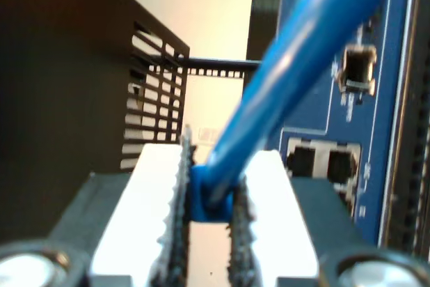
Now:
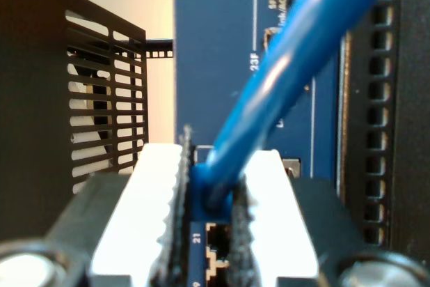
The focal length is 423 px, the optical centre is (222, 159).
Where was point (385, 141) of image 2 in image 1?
[429, 135]
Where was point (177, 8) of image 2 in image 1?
[280, 28]
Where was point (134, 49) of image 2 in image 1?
[178, 61]
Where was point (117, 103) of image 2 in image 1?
[161, 108]
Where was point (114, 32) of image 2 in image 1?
[166, 44]
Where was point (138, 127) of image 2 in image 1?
[172, 133]
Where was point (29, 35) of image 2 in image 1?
[106, 39]
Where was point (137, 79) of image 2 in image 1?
[176, 89]
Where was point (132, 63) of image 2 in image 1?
[174, 74]
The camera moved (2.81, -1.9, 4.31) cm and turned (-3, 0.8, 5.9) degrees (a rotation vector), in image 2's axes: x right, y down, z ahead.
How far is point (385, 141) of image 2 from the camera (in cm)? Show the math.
Match in image 1: (429, 135)
Lens distortion: small
Without the rotation = (429, 135) rotated by (3, -0.8, -5.9) degrees = (418, 92)
Shift in y = 92 − 141 = -49 px
Pixels from centre = 92 − 159 = -67 px
Depth = (focal length × move down − pixels from centre × move ahead) / shift = (423 × (-1.9) − (-67) × 4.31) / (-49) = (-803.7 − (-288.77)) / (-49) = -514.93 / (-49) = 10.5 cm
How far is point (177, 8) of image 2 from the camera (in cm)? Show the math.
Match in image 1: (280, 28)
Lens distortion: small
Without the rotation = (280, 28) rotated by (3, -0.8, -5.9) degrees = (260, -2)
Shift in x = 260 − 177 = 83 px
Pixels from centre = 260 − 222 = 38 px
Depth = (focal length × move right − pixels from centre × move ahead) / shift = (423 × 2.81 − 38 × 4.31) / 83 = (1188.63 − 163.78) / 83 = 1024.85 / 83 = 12.3 cm
